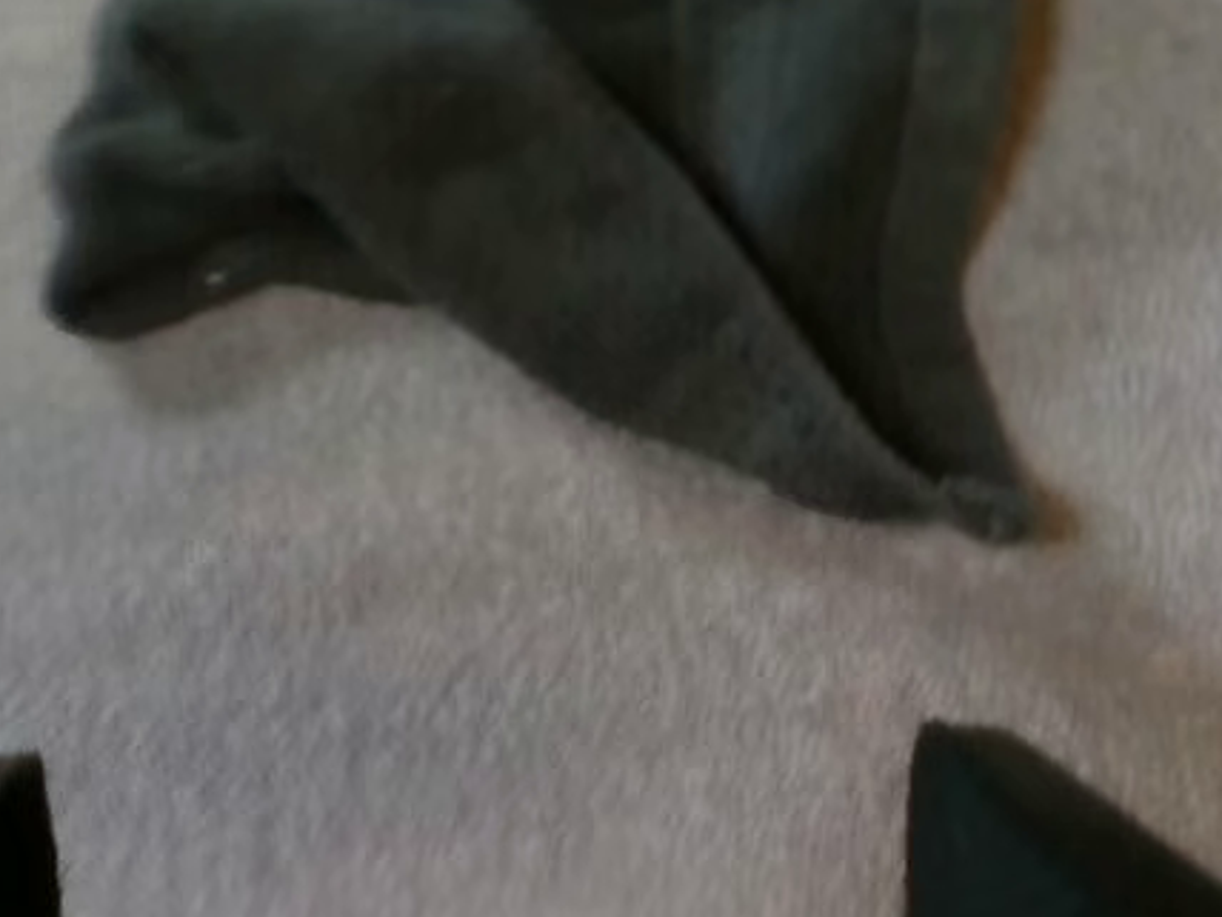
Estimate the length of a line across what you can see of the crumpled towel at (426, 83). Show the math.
True span ~ 19.8 cm
Edges: (98, 24), (986, 186)
Apparent span = sqrt((986 - 98)**2 + (186 - 24)**2) = 903 px
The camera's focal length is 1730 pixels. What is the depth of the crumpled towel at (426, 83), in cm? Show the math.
Distance from the camera = focal length * true span / apparent span = 1730 * 19.8 / 903 = 37.9 cm
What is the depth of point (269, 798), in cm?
35.1
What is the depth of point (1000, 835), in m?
0.101
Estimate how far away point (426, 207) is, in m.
0.363
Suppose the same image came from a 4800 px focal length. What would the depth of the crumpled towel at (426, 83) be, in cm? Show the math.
Distance from the camera = focal length * true span / apparent span = 4800 * 19.8 / 903 = 105.2 cm
